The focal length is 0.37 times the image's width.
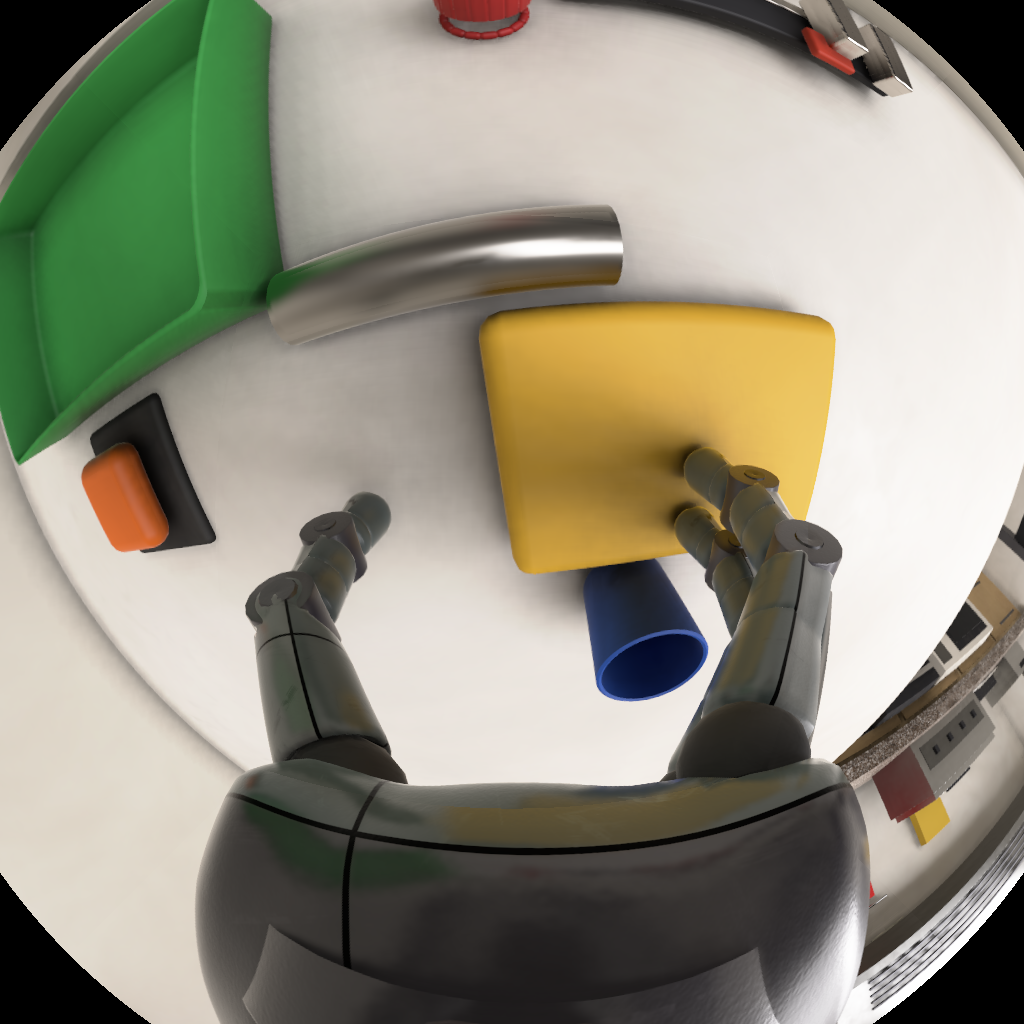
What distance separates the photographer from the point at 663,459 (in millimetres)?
122

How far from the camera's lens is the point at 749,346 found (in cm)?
10.1

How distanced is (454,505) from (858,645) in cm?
39.9

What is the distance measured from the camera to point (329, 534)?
0.338ft

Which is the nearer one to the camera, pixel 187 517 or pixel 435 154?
pixel 435 154

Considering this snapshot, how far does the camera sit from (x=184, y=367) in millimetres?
120

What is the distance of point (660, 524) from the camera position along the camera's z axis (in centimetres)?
13.5

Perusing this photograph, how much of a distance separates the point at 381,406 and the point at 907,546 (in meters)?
0.379

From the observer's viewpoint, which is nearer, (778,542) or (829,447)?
(778,542)

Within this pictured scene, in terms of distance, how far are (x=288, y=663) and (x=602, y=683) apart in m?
0.121

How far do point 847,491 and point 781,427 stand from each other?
4.12 inches

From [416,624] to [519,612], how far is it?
0.057 meters

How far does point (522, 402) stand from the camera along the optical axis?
0.368 feet

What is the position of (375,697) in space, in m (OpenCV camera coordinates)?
(-0.098, 0.133, 0.236)

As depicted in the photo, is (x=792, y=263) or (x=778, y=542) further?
(x=792, y=263)

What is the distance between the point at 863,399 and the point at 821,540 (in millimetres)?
152

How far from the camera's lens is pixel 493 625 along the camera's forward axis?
0.196 m

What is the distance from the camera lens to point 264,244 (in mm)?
89

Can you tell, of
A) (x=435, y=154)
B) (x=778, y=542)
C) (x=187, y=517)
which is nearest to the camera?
(x=778, y=542)

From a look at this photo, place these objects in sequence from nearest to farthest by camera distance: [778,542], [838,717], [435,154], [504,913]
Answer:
1. [504,913]
2. [778,542]
3. [435,154]
4. [838,717]

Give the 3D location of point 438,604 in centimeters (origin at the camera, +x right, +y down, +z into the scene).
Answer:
(-3.8, 4.8, 18.8)

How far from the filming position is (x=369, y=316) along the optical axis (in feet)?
0.334

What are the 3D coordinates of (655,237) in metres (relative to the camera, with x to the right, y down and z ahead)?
(0.052, -0.100, 0.105)
